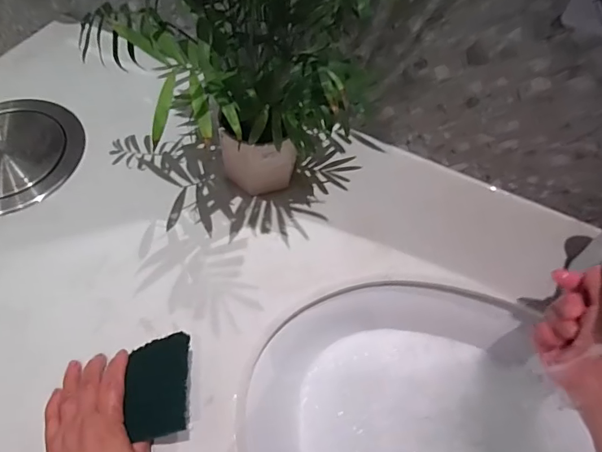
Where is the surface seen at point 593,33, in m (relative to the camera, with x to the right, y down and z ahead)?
(0.260, -0.171, 0.465)

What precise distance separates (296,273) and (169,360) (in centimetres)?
18.8

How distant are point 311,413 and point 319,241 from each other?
20.5cm

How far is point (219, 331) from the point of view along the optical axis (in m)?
0.479

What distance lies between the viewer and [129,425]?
1.240 feet

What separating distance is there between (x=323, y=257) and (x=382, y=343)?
13.7cm

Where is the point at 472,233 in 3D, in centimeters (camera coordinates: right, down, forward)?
(20.7, 1.2, 59.0)

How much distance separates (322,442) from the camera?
0.495 meters

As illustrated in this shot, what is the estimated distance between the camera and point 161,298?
50.0 centimetres

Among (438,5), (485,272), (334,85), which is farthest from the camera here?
(485,272)

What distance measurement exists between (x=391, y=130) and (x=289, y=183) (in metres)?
0.158

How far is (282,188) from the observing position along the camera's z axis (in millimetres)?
602

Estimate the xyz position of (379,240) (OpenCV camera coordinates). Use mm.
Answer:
(94, 20, 575)

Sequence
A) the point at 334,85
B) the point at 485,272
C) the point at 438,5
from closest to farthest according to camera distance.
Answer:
the point at 334,85, the point at 438,5, the point at 485,272

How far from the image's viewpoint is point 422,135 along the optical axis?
627 millimetres

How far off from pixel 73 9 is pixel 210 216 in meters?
0.531

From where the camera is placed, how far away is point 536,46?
49.6 centimetres

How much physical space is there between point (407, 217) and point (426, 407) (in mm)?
233

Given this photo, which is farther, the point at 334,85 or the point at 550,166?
the point at 550,166

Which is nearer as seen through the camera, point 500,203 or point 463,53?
point 463,53

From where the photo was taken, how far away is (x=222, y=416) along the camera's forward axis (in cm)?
42.8

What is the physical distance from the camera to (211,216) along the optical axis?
57.2 centimetres
